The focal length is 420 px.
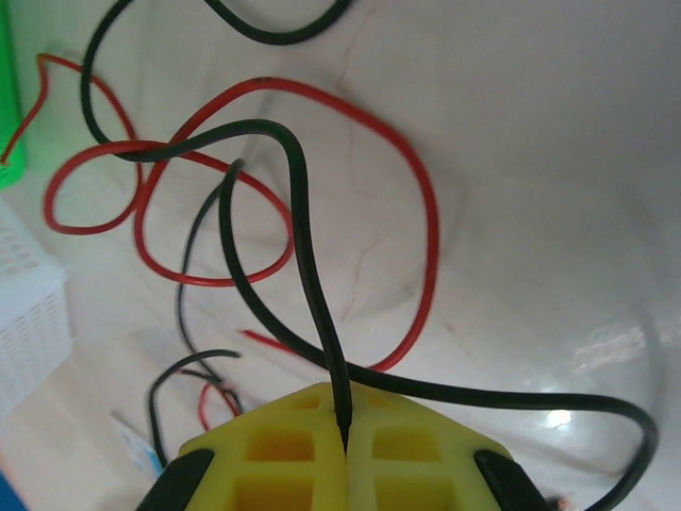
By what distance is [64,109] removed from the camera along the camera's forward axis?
228 mm

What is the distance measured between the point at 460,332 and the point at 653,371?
0.152ft

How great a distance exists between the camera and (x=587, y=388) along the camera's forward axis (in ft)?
0.346

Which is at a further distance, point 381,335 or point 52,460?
point 52,460

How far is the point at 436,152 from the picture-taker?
103mm

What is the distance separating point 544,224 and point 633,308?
0.026 m

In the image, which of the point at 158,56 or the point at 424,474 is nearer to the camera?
the point at 424,474

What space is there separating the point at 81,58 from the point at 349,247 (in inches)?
6.34

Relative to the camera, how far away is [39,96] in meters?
0.232

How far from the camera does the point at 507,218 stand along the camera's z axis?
0.099 m

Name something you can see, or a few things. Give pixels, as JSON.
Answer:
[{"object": "black cable", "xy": [303, 266]}]

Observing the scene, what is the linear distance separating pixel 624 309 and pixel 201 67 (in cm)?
14.4

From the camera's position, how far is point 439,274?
0.390 feet

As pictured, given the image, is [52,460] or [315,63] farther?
[52,460]

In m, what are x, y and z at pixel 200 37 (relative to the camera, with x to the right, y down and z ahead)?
(-0.046, -0.072, 0.137)

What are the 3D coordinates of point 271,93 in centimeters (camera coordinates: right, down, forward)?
(-2.0, -5.0, 12.8)

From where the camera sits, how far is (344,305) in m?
0.151

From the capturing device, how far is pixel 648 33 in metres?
0.070
